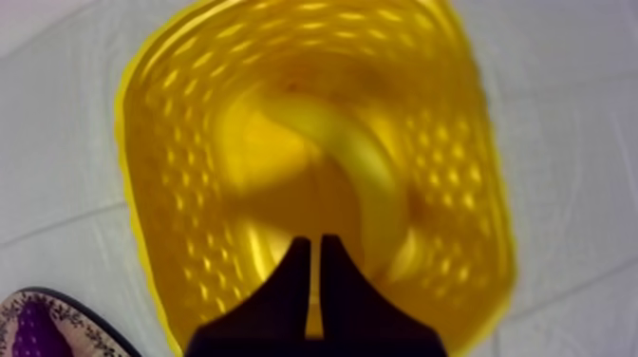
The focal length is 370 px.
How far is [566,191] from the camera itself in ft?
0.861

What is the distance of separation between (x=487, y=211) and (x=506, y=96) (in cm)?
13.0

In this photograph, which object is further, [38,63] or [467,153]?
[38,63]

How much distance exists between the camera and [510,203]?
26.4cm

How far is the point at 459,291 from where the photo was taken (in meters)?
0.182

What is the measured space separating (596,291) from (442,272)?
199mm

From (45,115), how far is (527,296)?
468 mm

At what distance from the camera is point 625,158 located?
10.23 inches

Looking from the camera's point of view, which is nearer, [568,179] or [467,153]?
[467,153]

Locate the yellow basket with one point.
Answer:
[142, 199]

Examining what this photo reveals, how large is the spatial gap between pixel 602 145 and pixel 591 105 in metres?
0.037

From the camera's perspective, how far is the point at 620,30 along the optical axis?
25.7 cm

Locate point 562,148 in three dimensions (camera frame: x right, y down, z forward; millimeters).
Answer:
(194, -26, 262)

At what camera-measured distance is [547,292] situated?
0.865ft

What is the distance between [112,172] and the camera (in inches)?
10.76

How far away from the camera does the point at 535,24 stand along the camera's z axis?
26.0 cm

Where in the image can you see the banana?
(353, 161)

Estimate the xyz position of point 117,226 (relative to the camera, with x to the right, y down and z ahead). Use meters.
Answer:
(-0.180, 0.040, 0.274)
